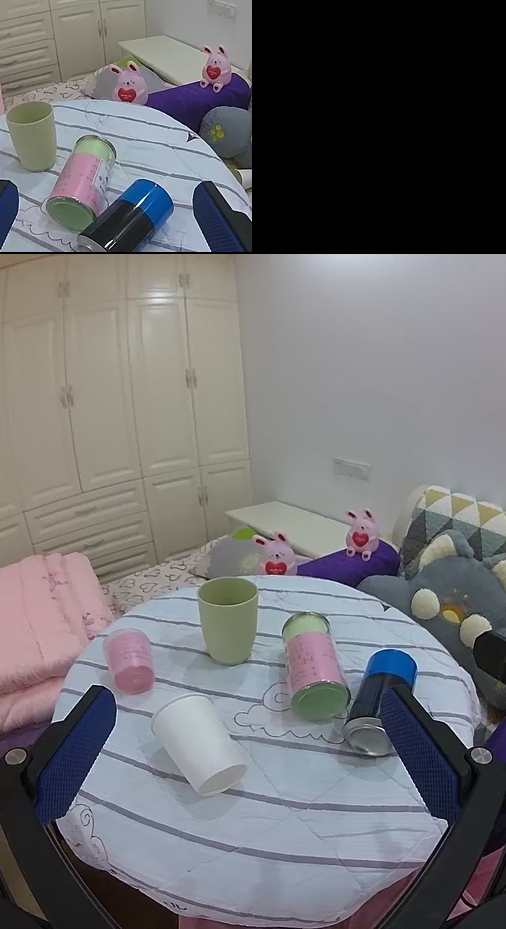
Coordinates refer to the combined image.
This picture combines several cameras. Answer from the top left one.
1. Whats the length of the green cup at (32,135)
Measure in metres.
0.118 metres
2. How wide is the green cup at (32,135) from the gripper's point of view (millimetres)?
73 millimetres
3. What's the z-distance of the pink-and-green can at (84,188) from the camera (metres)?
0.325 metres
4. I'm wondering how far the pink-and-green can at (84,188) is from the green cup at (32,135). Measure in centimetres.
13.1 centimetres
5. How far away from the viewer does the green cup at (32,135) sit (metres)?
0.406 metres
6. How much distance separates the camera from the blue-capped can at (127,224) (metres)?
0.274 metres
